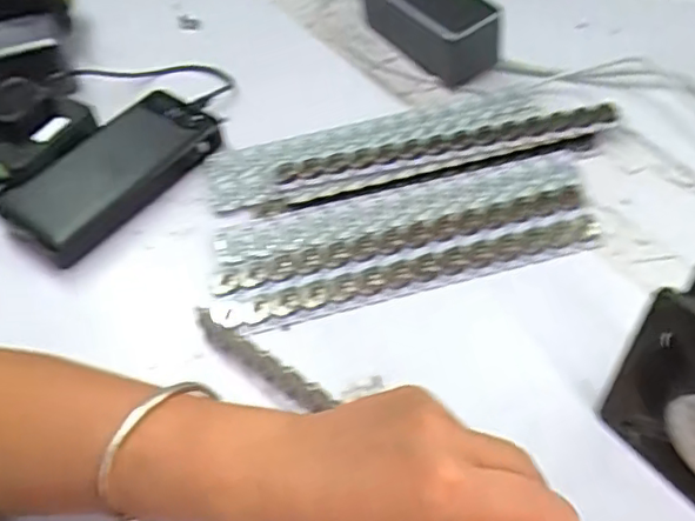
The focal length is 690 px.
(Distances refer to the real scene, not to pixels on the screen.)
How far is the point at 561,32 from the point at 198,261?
1.271 ft

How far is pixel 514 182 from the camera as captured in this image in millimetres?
486

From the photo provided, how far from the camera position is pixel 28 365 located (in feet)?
1.044

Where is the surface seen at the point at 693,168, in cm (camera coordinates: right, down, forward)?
(24.9, -6.6, 49.7)

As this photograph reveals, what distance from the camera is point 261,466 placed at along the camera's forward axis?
27.6cm

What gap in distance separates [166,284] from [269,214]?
83 millimetres

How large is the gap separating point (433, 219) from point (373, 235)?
43mm

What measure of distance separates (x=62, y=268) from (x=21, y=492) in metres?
0.183

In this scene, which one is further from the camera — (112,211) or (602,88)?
(602,88)

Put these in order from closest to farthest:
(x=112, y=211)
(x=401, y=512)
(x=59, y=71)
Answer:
1. (x=401, y=512)
2. (x=112, y=211)
3. (x=59, y=71)

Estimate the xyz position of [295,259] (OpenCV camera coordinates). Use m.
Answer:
(-0.033, -0.001, 0.446)

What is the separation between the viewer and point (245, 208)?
1.565 feet

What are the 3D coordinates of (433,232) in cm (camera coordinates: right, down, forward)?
(5.7, -1.9, 46.0)

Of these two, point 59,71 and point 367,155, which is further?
point 59,71

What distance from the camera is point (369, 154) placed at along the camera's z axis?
1.599 feet

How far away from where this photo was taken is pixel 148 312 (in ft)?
1.483

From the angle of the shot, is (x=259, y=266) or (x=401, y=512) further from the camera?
(x=259, y=266)

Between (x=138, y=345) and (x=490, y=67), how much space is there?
361 millimetres

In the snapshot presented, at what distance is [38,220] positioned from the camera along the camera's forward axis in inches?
18.03

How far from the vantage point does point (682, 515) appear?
339 mm

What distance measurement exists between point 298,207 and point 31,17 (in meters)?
0.290

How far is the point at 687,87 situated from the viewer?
544 mm

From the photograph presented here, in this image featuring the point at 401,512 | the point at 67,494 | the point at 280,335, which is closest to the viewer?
the point at 401,512
